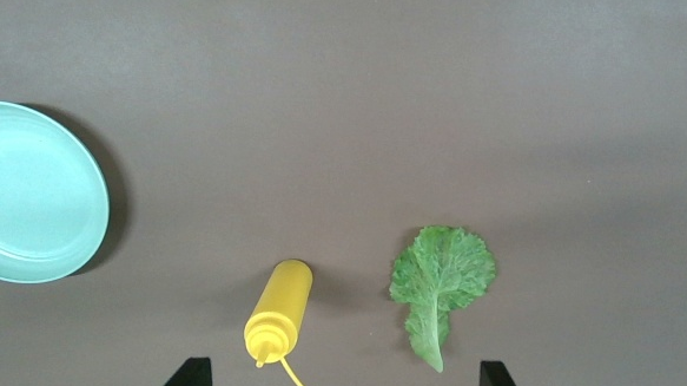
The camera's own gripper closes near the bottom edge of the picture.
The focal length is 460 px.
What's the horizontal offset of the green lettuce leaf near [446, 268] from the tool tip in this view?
Around 9 centimetres to the right.
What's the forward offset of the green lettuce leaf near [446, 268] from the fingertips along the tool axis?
Around 35 centimetres forward.
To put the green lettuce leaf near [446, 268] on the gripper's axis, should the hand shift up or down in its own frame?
Move the gripper down.
